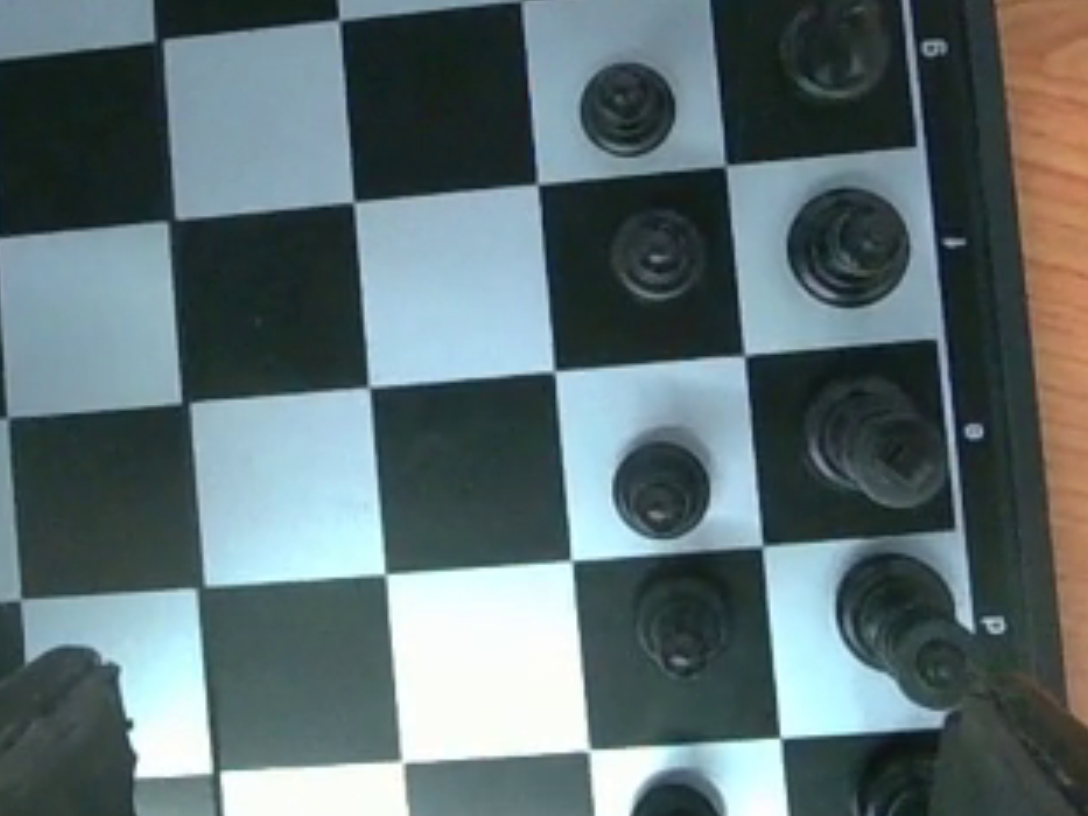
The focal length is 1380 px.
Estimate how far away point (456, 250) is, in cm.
23.3
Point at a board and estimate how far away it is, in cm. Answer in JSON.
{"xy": [173, 274], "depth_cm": 23.7}
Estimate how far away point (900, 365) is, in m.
0.225
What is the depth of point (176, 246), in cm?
23.7
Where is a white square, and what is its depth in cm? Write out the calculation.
Pixel: (446, 260)
Endpoints: (446, 197), (462, 375)
Size in the image = √((462 − 446)² + (375 − 197)²) = 179 px
Real size ≈ 3.0 cm
Depth = focal length × real size ÷ size in the image = 1380 × 3.0 ÷ 179 = 23.1 cm
